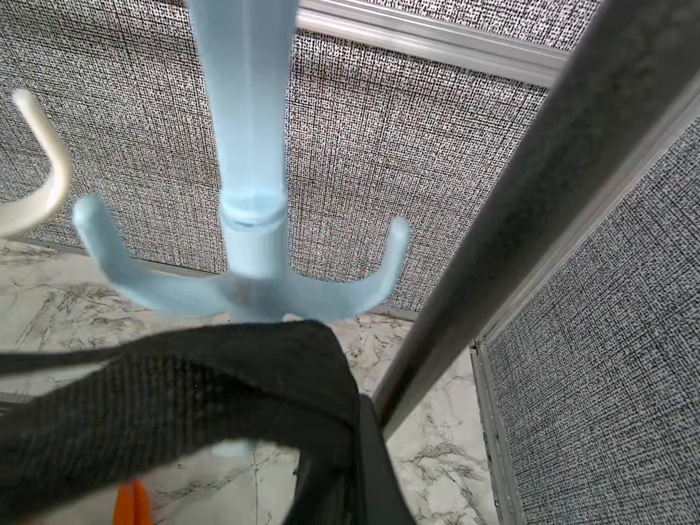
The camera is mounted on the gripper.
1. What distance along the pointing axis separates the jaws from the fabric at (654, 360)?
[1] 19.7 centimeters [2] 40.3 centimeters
1
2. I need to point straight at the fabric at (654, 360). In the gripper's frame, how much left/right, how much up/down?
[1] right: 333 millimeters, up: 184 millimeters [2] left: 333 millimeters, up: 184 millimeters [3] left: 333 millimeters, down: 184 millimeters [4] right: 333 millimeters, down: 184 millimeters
4
